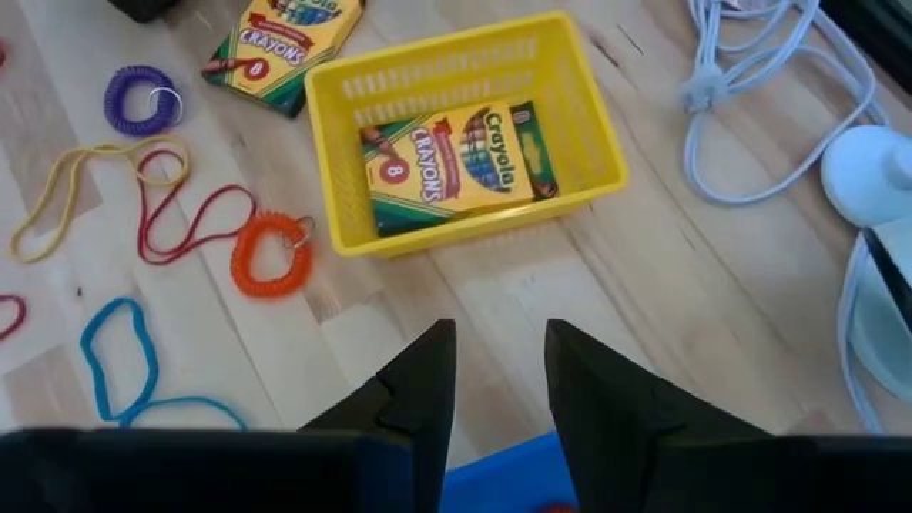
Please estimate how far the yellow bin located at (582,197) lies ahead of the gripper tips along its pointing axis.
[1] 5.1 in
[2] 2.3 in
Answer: 1
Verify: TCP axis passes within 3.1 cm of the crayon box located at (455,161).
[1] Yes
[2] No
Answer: 1
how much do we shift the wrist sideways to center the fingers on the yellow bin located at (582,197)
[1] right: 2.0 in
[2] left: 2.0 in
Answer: 1
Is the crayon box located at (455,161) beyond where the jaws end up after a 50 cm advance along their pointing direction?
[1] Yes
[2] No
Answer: 2
